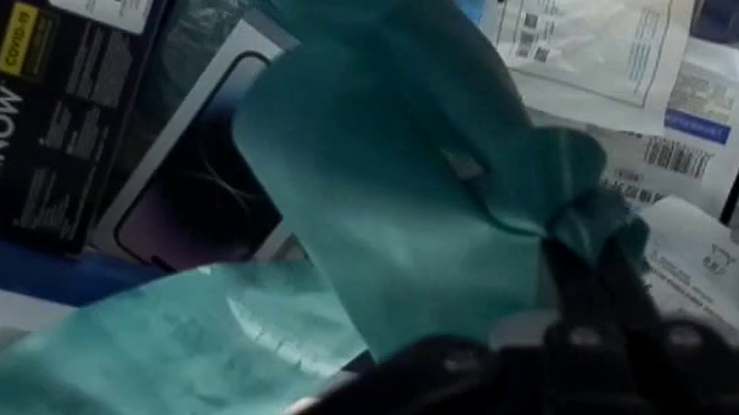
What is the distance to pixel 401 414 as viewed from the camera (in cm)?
10.8

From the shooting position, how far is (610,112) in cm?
54.9

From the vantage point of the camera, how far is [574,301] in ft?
0.457

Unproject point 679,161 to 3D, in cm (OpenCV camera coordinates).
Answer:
(19.9, -3.0, 56.3)

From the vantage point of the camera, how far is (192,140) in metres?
0.526

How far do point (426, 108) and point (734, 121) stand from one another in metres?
0.439

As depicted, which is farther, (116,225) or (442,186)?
(116,225)

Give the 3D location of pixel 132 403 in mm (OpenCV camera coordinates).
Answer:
(-104, 87, 401)

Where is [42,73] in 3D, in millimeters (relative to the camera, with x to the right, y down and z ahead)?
(-180, -74, 502)

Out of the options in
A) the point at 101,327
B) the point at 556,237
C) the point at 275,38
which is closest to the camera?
the point at 556,237

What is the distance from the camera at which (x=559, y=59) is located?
0.545 metres

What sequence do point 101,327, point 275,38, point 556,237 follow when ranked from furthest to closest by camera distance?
point 275,38 > point 101,327 > point 556,237

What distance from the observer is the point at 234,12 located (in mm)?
503

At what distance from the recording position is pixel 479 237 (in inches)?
6.88

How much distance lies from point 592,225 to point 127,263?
0.441 m

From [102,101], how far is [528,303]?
1.295ft

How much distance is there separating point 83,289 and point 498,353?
0.452 meters

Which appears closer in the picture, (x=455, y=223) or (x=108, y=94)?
(x=455, y=223)

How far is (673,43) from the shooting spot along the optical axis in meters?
0.552

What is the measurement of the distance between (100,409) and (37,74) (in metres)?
0.201

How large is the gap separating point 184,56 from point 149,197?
0.091m

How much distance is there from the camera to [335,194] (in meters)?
0.189

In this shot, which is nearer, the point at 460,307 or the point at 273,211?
the point at 460,307
